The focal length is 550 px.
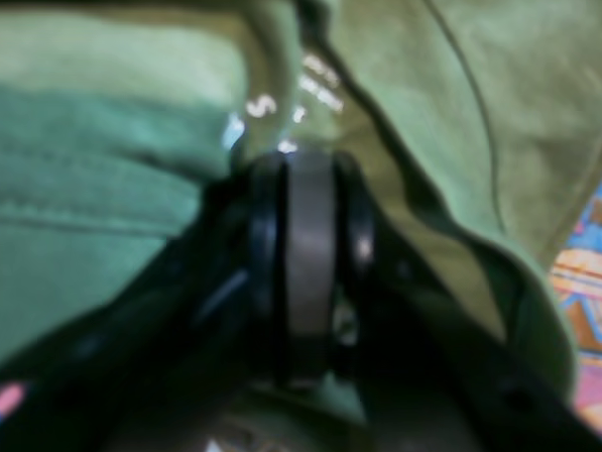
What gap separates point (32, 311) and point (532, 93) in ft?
0.366

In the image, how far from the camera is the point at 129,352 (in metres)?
0.069

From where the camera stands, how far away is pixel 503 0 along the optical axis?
4.72 inches

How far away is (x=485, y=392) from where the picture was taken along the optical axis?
0.063 m

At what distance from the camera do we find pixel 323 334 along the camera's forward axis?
0.300 feet

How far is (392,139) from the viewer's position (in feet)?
0.367

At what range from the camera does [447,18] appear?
0.382ft

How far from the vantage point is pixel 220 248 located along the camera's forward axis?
0.286 ft

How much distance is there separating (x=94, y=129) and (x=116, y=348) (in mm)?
44

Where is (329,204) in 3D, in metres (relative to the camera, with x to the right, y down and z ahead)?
(0.005, -0.004, 0.091)

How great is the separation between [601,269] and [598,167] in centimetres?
2.7

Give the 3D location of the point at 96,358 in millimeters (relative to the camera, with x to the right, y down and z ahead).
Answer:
(-25, 16, 68)

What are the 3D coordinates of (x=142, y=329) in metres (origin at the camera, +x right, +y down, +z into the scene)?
(-0.021, 0.014, 0.072)

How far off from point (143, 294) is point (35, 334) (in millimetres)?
32

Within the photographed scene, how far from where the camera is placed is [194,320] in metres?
0.077

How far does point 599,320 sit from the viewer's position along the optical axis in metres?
0.146

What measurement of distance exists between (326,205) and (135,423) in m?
0.044
